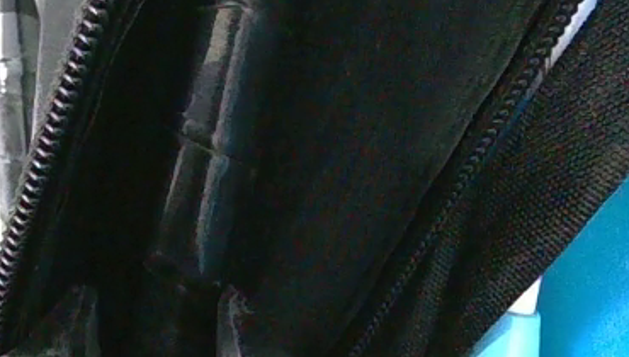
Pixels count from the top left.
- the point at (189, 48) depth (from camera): 11.8 cm
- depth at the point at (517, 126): 12.8 cm
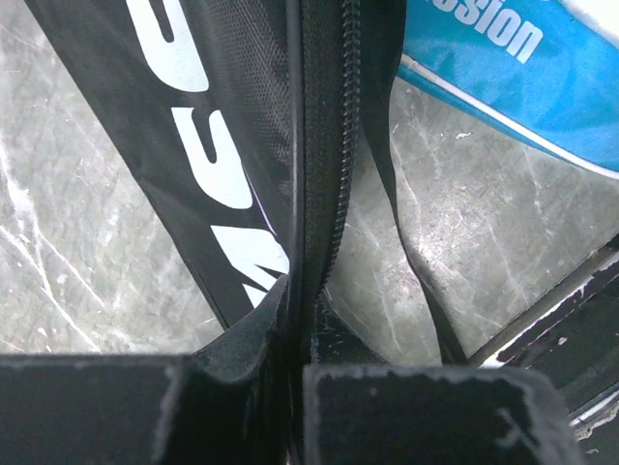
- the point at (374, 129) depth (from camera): 19.9 cm
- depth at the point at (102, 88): 21.5 cm
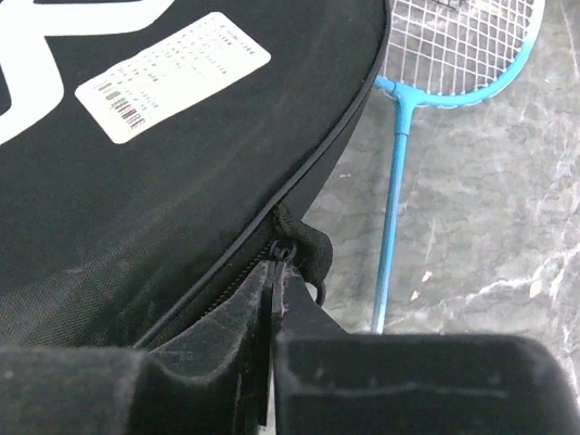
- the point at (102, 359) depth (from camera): 3.3 cm
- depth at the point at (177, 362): 7.1 cm
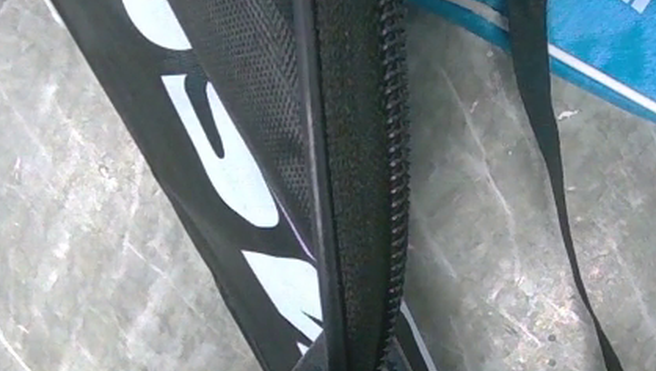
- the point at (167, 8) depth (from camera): 22.5 cm
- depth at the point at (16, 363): 28.3 cm
